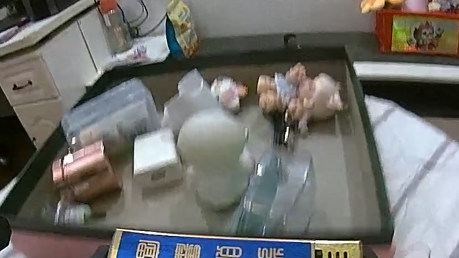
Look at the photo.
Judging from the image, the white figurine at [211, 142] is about 72 millimeters long.
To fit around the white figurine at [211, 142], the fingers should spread 43 millimeters.
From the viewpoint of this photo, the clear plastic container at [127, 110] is 307 millimeters away.
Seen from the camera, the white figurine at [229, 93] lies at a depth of 344 millimeters.
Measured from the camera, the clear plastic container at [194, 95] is 298 millimeters away.
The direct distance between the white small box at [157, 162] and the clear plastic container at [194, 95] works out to 68 millimeters.
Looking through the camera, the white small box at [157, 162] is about 279 millimeters away.
